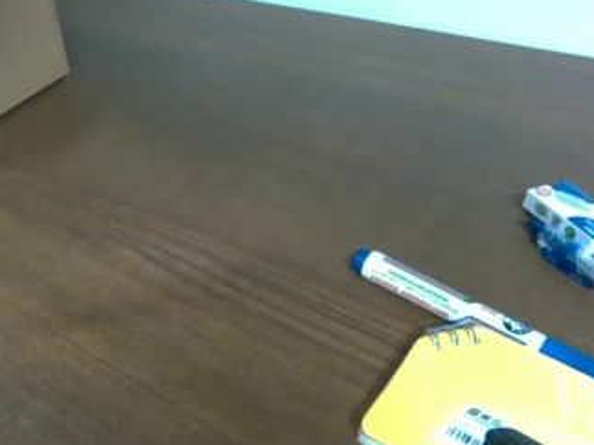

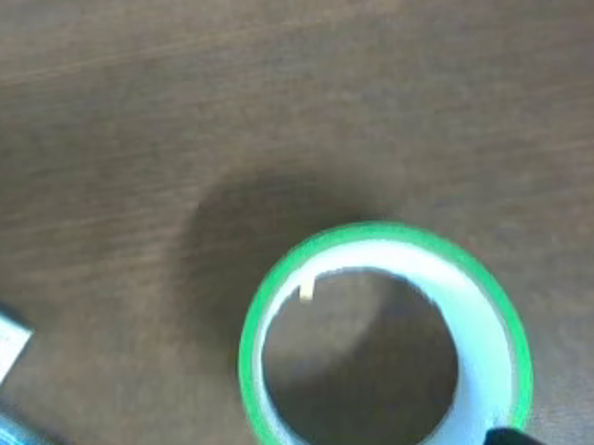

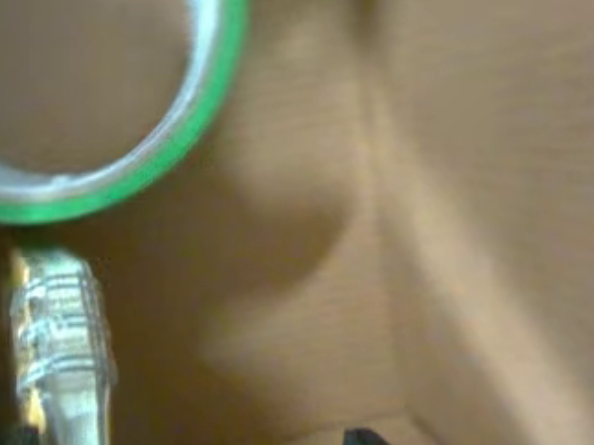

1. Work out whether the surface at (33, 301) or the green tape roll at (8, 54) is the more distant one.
green tape roll at (8, 54)
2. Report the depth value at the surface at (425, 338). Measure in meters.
0.178
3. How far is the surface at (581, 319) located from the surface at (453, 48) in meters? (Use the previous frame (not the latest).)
0.122
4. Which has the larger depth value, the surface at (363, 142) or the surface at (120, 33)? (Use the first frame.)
surface at (120, 33)
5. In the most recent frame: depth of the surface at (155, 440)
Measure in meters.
0.182
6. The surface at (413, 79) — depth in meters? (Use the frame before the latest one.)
0.269
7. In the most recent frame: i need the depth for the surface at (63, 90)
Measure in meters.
0.161
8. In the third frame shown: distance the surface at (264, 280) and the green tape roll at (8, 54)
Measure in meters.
0.099
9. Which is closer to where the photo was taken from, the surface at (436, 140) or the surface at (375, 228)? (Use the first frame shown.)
surface at (375, 228)
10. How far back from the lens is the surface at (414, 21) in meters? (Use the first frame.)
0.634
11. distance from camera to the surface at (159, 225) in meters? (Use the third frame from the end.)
0.372
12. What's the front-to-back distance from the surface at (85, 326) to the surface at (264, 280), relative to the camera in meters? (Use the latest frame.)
0.084
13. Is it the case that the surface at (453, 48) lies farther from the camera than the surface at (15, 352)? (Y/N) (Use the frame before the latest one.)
Y
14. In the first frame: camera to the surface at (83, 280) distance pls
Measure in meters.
0.331
